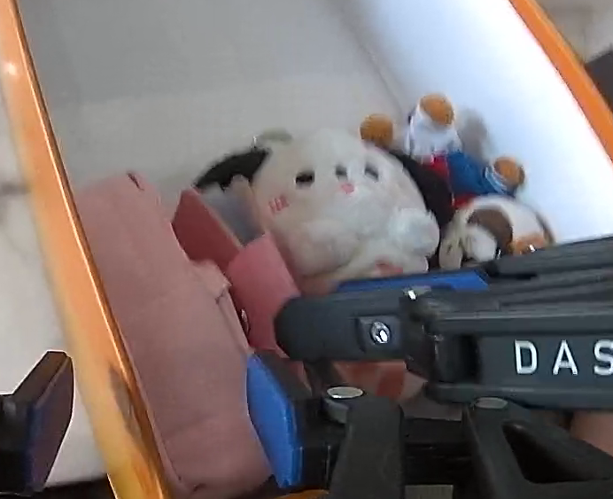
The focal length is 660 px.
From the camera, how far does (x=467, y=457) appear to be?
0.094 m

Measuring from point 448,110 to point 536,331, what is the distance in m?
0.195

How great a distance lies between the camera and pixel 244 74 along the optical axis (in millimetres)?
347

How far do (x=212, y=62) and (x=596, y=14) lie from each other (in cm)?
36.1

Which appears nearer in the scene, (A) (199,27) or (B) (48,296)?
(B) (48,296)

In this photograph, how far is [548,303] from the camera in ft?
0.394

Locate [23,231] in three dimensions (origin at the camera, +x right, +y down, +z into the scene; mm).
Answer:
(-124, -7, 272)

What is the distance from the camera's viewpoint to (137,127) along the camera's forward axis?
31.1 centimetres

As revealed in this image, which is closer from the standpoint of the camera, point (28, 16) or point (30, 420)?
point (30, 420)

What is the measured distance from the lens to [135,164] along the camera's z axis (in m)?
0.303

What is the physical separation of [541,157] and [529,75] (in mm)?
36

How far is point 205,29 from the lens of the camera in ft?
1.156

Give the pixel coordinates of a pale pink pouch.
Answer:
(162, 325)

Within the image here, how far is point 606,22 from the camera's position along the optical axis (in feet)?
1.668

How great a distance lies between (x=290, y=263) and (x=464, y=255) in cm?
7.9

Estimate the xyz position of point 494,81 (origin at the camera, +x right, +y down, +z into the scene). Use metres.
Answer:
(0.091, -0.076, 0.296)

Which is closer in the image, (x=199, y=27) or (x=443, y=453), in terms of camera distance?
(x=443, y=453)

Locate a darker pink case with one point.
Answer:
(214, 227)

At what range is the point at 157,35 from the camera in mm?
339

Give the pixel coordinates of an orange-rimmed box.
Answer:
(20,58)
